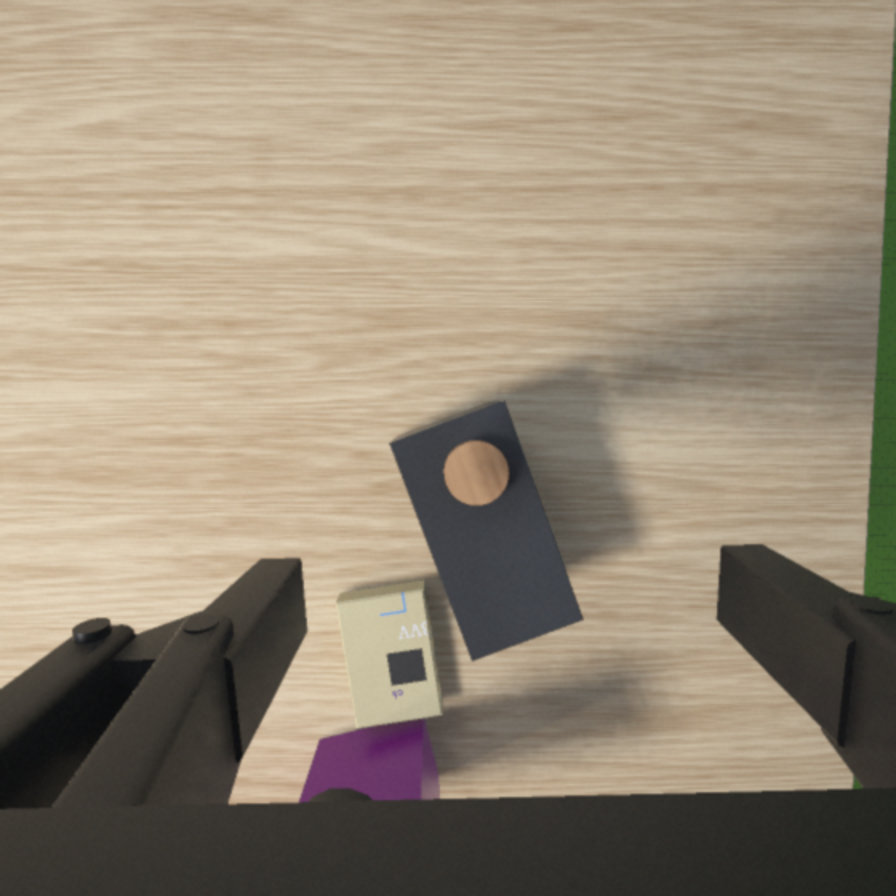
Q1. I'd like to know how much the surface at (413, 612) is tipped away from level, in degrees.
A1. 0

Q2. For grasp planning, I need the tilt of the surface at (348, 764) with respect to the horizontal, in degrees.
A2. 90

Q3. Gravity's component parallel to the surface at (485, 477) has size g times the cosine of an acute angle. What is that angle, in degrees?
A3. 90

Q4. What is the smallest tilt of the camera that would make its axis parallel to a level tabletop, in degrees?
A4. 86

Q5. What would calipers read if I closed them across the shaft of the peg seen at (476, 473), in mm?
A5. 20

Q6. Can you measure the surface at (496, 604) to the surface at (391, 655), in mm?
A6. 63

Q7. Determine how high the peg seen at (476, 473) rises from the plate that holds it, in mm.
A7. 7

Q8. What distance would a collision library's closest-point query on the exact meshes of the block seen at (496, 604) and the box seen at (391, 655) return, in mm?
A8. 11

